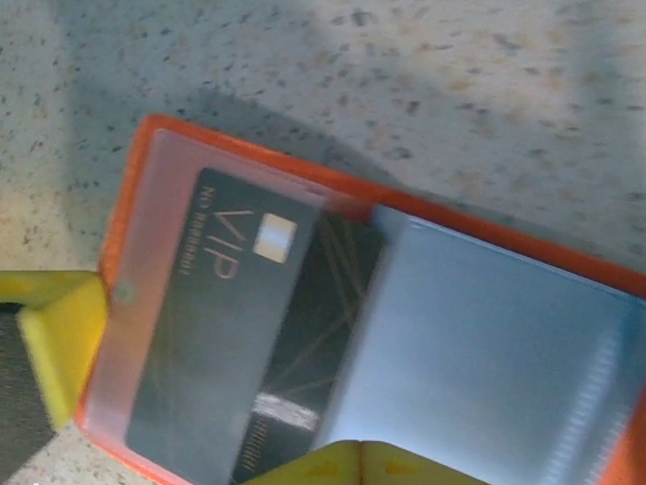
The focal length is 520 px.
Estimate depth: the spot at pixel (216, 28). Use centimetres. 16.4 centimetres
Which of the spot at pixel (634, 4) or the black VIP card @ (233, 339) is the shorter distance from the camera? The spot at pixel (634, 4)
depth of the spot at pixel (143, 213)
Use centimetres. 14.9 centimetres
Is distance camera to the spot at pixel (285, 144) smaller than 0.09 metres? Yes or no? No
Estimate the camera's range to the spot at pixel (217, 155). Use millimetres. 141 millimetres
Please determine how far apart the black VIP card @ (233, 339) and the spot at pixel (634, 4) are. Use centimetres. 12.4 centimetres
